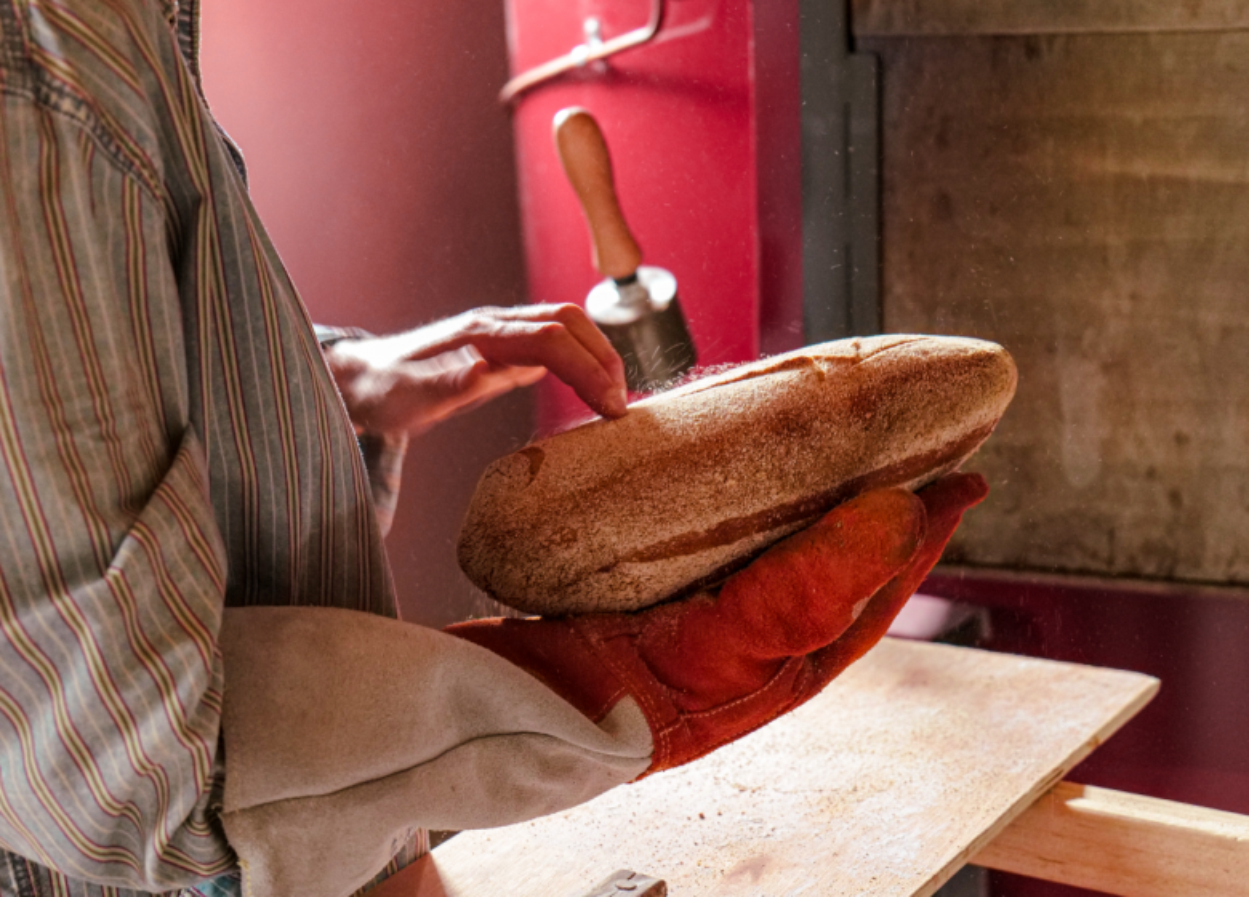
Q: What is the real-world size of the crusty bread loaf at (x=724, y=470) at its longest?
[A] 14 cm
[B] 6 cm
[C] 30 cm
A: [C]
